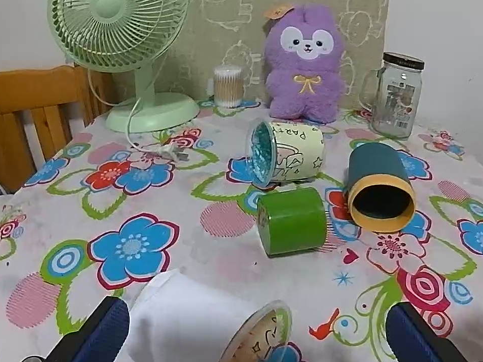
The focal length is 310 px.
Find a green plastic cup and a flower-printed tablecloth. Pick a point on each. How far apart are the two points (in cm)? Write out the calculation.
Green plastic cup: pixel (293, 222), depth ≈ 23.6 cm
Flower-printed tablecloth: pixel (480, 303), depth ≈ 21.3 cm
Gap across the image ≈ 18.4 cm
Depth gap = 23.6 − 21.3 = 2.3 cm
Straight-line distance = √(gap across the image² + depth gap²) = √(18.4² + 2.3²) = 18.5 cm
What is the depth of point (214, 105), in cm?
57.9
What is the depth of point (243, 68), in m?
0.571
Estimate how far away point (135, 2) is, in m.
0.321
